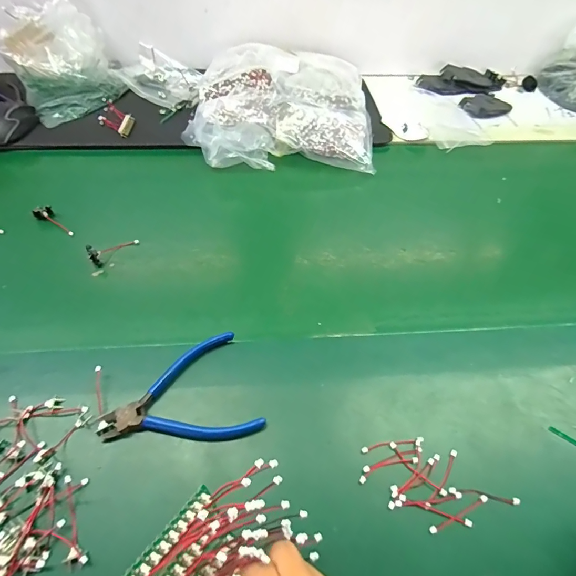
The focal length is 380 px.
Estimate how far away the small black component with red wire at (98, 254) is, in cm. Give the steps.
Edges: (86, 250), (139, 244)
Physical span across the line of sight: about 6.9 cm
Span in the image = sqrt((139 - 86)^2 + (250 - 244)^2) = 53 px
Distance = focal length * physical span / span in the image = 380 * 6.9 / 53 = 49.5 cm
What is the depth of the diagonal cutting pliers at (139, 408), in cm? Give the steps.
Edges: (96, 432), (265, 420)
Physical span across the line of sight: about 16.0 cm
Span in the image = sqrt((265 - 96)^2 + (432 - 420)^2) = 169 px
Distance = focal length * physical span / span in the image = 380 * 16.0 / 169 = 36.0 cm
